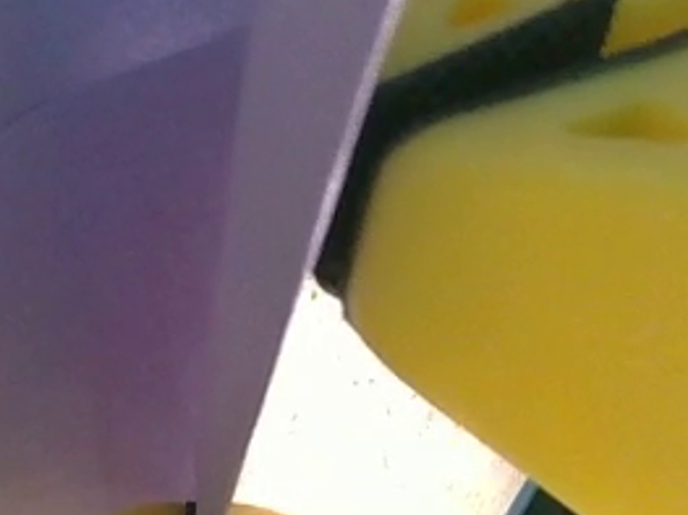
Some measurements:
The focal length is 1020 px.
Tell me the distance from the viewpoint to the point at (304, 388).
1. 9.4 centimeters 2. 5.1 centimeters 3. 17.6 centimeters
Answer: 3
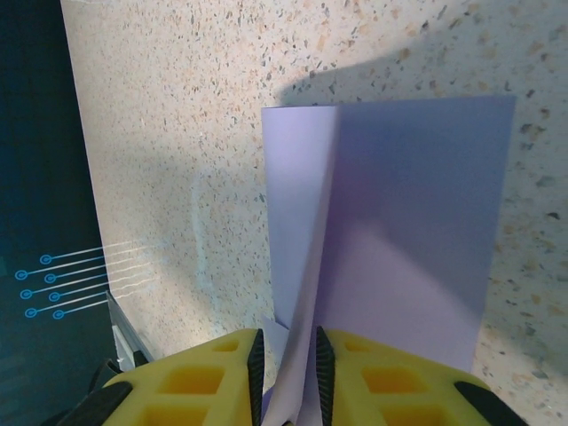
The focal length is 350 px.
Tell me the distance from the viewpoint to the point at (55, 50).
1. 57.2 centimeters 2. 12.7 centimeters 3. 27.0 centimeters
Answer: 1
